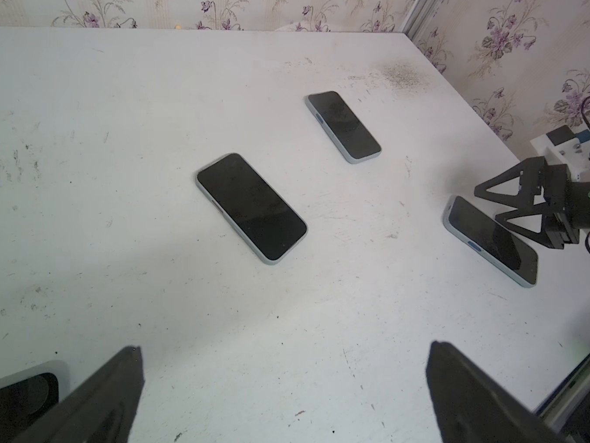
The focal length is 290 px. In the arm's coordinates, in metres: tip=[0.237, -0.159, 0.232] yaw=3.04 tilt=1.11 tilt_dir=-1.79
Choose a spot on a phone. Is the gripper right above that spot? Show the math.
Phone: at (265, 221)
Going straight down, the gripper lands at: (225, 404)
Offset right in the picture: about 0.027 m
Offset up in the picture: about 0.176 m
Picture right, in the arm's axes = (cos(yaw), sin(yaw)) = (cos(3.04), sin(3.04)) = (-0.995, 0.101)
Picture up, in the arm's axes = (-sin(yaw), cos(yaw)) = (-0.101, -0.995)
Move = offset right * picture right + offset up * picture up = 0.027 * (-0.995, 0.101) + 0.176 * (-0.101, -0.995) = (-0.045, -0.172) m
New position = tip + move = (0.237, -0.159) + (-0.045, -0.172) = (0.192, -0.331) m
Length of the move = sqrt((-0.045)^2 + (-0.172)^2) = 0.178 m
Lined up (within 0.02 m)? 0.178 >= 0.02, so no
